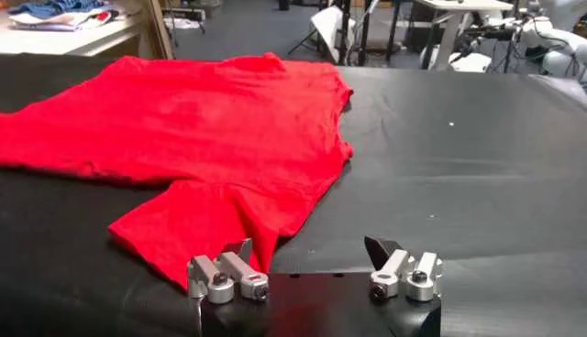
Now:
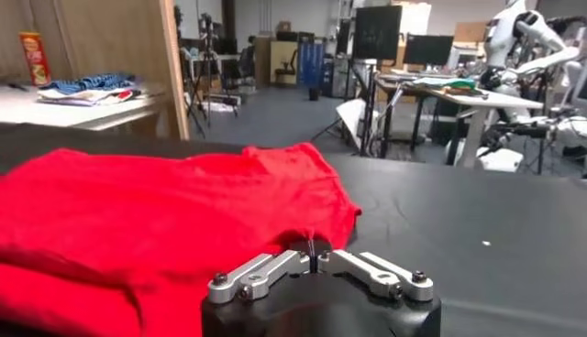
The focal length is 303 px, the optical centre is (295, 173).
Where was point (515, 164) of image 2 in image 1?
[484, 68]
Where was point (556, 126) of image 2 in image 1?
[521, 28]
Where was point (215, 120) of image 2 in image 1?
[182, 39]
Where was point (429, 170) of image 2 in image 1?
[410, 74]
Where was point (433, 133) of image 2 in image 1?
[408, 40]
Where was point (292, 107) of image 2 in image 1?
[261, 19]
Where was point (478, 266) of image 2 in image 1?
[447, 138]
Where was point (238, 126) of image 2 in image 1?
[207, 45]
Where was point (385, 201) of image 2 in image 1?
[379, 100]
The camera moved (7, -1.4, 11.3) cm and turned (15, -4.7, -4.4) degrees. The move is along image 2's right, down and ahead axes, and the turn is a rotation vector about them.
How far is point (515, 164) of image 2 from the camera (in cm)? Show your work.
Same point in image 1: (484, 68)
Lens distortion: small
Without the rotation = (484, 68) rotated by (-15, 4.7, 4.4) degrees = (515, 163)
Shift in y = 163 - 164 = -1 px, too small to triangulate
Depth ≈ 237.2 cm
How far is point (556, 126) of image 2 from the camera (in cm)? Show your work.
Same point in image 1: (521, 28)
Lens distortion: small
Without the rotation = (521, 28) rotated by (-15, 4.7, 4.4) degrees = (549, 128)
Shift in x = 549 - 556 = -7 px, too small to triangulate
Depth ≈ 117.3 cm
